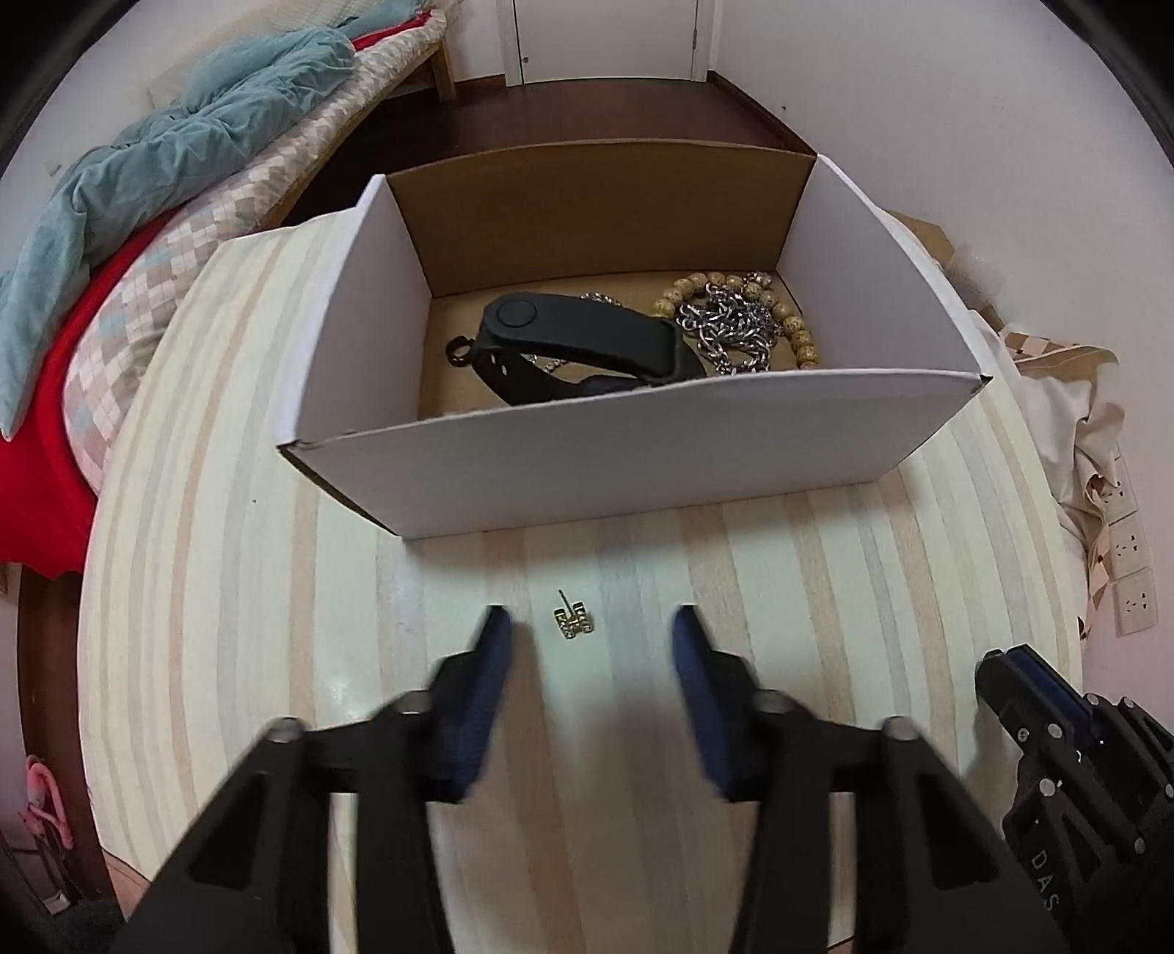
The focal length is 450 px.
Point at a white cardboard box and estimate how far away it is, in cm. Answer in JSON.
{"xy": [661, 456], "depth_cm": 10.8}
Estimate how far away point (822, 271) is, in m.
0.154
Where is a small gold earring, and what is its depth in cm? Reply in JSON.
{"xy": [573, 622], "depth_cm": 13.5}
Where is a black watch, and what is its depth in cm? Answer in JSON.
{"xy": [588, 346], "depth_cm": 10.9}
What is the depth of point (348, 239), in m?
0.105
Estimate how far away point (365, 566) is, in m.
0.142
